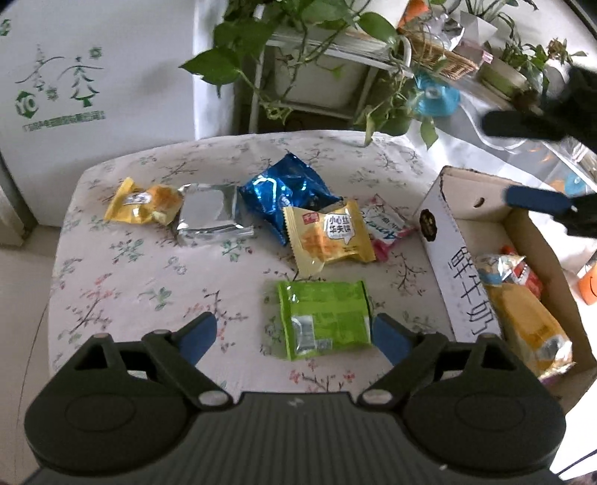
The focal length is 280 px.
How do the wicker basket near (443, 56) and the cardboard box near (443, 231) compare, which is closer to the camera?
Pretty sure it's the cardboard box.
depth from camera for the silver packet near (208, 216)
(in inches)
Somewhere near 9.5 inches.
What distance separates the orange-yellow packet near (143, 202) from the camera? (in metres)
Its depth is about 0.248 metres.
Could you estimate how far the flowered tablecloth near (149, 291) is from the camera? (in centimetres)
It's about 21.4 centimetres away.
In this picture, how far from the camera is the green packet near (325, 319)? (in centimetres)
About 21.3 centimetres.
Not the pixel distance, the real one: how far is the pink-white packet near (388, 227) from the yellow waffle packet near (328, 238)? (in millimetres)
I get 80 millimetres.
